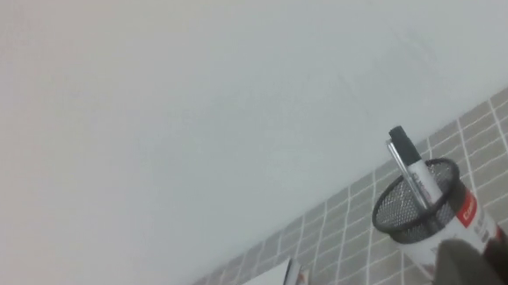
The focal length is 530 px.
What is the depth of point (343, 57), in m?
0.756
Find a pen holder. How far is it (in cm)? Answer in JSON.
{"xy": [454, 217], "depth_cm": 44.1}
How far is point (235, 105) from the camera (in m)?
0.829
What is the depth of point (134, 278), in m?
1.064
